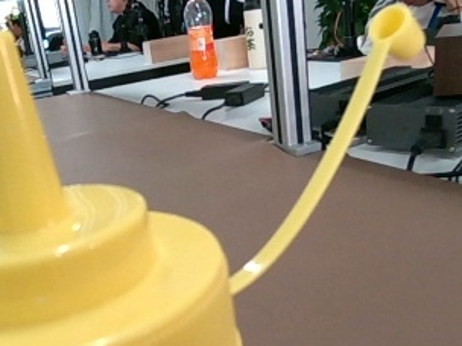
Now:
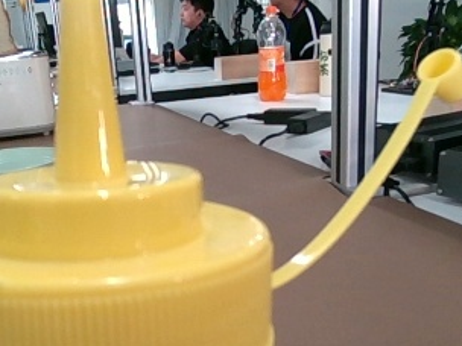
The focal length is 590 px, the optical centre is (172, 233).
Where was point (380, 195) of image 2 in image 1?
[319, 150]
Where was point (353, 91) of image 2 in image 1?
[286, 63]
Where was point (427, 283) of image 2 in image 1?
[368, 214]
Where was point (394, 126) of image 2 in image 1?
[323, 89]
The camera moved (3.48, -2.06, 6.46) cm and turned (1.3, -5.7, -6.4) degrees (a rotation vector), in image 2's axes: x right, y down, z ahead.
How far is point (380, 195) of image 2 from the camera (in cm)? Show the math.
Match in image 1: (319, 150)
Lens distortion: small
Without the rotation = (319, 150) rotated by (-1.3, 5.7, 6.4) degrees = (390, 182)
Shift in y = 182 − 195 = -13 px
Pixels from centre = 182 − 233 = -51 px
Depth = (focal length × move down − pixels from centre × move ahead) ÷ shift = (590 × (-2.06) − (-51) × 6.46) ÷ (-13) = (-1215.4 − (-329.46)) ÷ (-13) = -885.94 ÷ (-13) = 68.1 cm
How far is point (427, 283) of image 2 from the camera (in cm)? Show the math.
Match in image 1: (368, 214)
Lens distortion: small
Without the rotation = (368, 214) rotated by (-1.3, 5.7, 6.4) degrees = (436, 253)
Shift in y = 253 − 283 = -30 px
Pixels from centre = 253 − 233 = 20 px
Depth = (focal length × move down − pixels from centre × move ahead) ÷ shift = (590 × (-2.06) − 20 × 6.46) ÷ (-30) = (-1215.4 − 129.2) ÷ (-30) = -1344.6 ÷ (-30) = 44.8 cm
